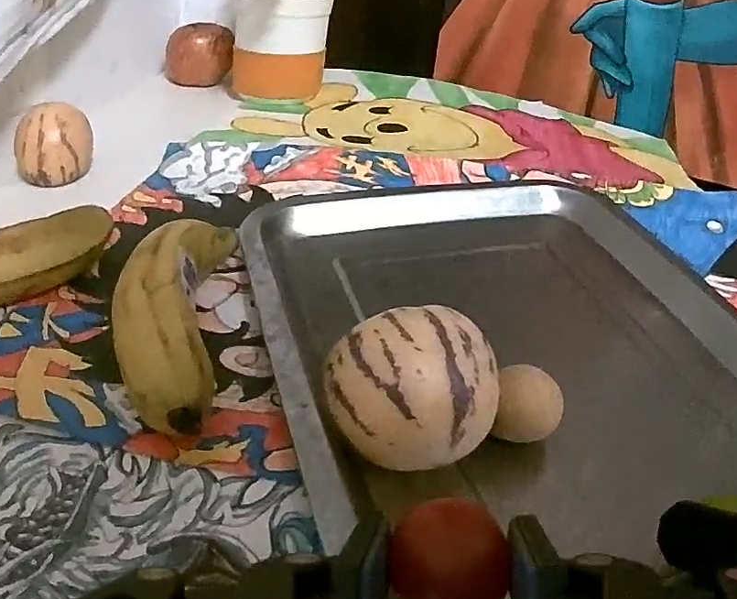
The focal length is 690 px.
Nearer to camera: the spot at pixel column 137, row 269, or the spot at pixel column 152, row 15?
The spot at pixel column 137, row 269.

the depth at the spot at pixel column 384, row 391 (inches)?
Roughly 7.4 inches.

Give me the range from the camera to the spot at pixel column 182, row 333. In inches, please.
Roughly 8.4 inches.

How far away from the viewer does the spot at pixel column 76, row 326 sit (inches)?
Roughly 10.4 inches.

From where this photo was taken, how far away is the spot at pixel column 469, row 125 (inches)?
Roughly 21.5 inches.

